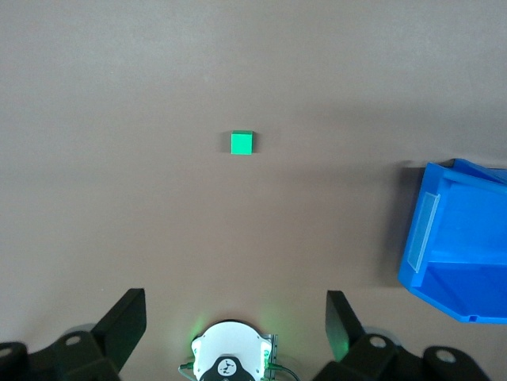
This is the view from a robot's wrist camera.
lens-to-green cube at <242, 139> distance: 0.511 m
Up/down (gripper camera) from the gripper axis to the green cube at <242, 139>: Up
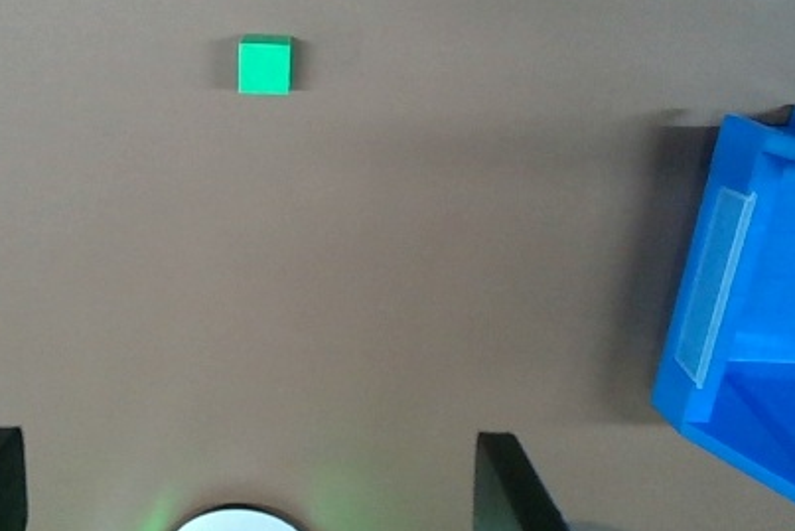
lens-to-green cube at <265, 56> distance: 0.513 m
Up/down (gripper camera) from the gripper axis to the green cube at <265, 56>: Up
